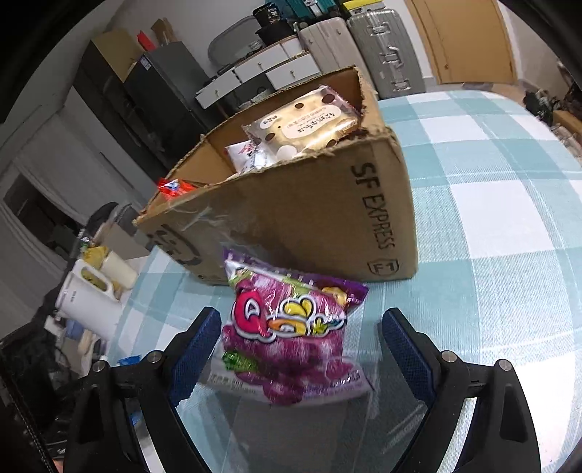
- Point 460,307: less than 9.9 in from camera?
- Yes.
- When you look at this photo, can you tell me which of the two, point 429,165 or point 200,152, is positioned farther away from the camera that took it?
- It's point 200,152.
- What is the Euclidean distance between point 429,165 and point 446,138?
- 2.6 in
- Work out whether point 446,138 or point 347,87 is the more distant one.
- Point 446,138 is the farther one.
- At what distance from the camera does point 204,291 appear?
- About 10.0 in from the camera.
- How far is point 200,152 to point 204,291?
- Around 6.9 in.
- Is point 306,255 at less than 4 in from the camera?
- No.
